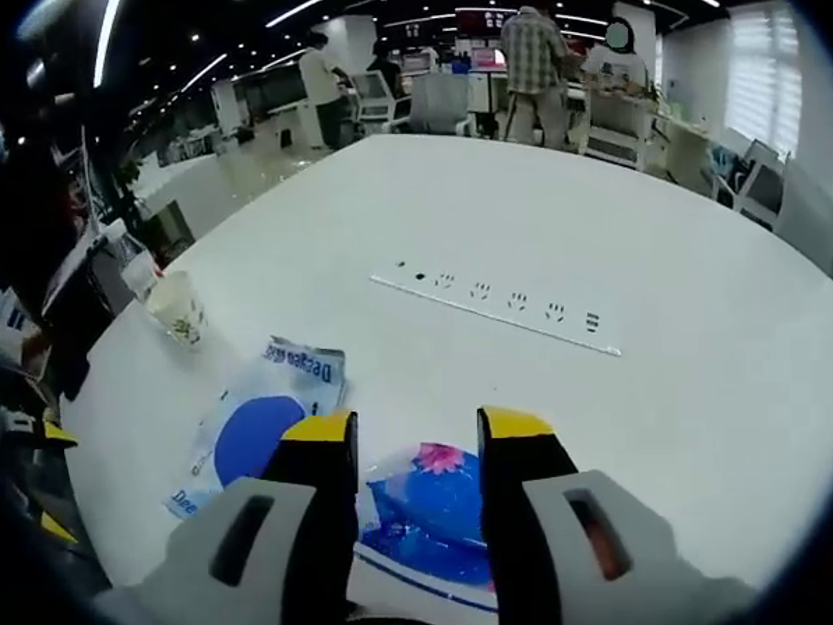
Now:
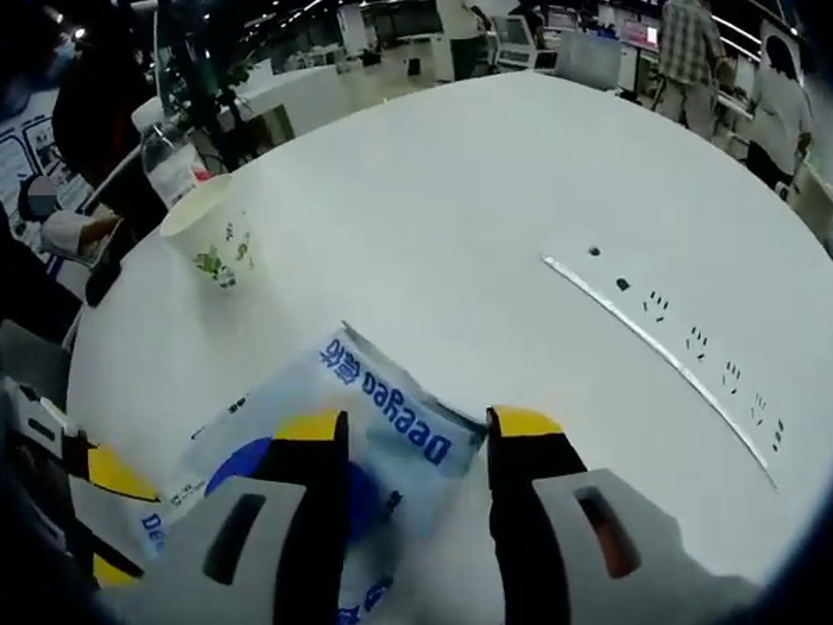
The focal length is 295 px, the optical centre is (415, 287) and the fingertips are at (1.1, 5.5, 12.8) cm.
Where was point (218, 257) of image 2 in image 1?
[189, 321]
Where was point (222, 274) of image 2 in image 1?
[191, 332]
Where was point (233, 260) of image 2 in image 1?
[197, 323]
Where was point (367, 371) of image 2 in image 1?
[283, 353]
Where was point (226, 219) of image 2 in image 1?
[190, 296]
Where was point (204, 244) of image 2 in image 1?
[180, 313]
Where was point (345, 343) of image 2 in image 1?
[274, 345]
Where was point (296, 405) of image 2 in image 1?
[254, 383]
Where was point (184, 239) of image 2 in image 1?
[168, 311]
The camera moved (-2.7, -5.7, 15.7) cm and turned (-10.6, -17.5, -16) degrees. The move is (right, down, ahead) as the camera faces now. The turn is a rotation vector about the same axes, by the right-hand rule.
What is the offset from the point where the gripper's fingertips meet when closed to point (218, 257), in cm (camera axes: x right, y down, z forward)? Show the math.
Same point in image 1: (189, 321)
Lens distortion: too large to triangulate
Depth by eye ≈ 17.7 cm
Right of the camera ≈ -14.2 cm
Down from the camera ≈ -2.1 cm
From the fingertips = (right, down, depth) − fingertips = (-14.2, -2.1, 17.7) − (1.1, 5.5, 12.8) = (-15.3, -7.6, 4.9) cm
Between the fingers? no
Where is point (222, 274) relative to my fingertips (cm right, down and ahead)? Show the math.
Same point in image 1: (191, 332)
Lens distortion: too large to triangulate
Depth by eye ≈ 18.8 cm
Right of the camera ≈ -14.6 cm
Down from the camera ≈ -1.0 cm
From the fingertips = (right, down, depth) − fingertips = (-14.6, -1.0, 18.8) − (1.1, 5.5, 12.8) = (-15.7, -6.5, 6.0) cm
Between the fingers? no
